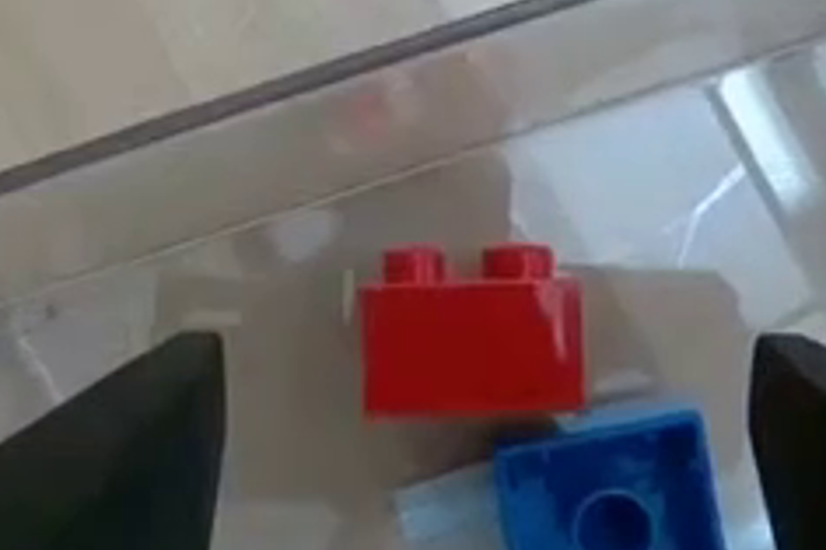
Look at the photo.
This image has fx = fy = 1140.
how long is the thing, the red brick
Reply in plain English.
Roughly 32 millimetres at its longest.

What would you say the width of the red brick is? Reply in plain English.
Looks like 21 millimetres.

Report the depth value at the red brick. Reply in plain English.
About 167 millimetres.

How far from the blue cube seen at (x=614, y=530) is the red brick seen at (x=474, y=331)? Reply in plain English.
39 millimetres or so.

